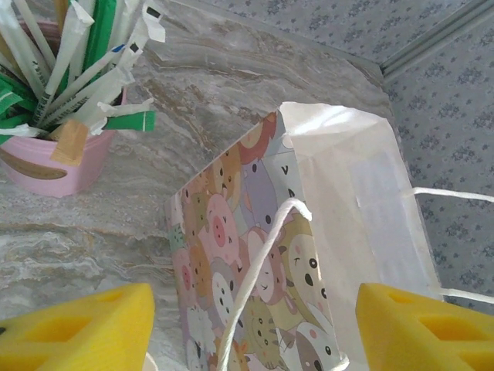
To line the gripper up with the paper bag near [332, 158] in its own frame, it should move 70 millimeters to the right and 23 millimeters down.
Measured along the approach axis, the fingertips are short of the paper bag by 189 millimeters.
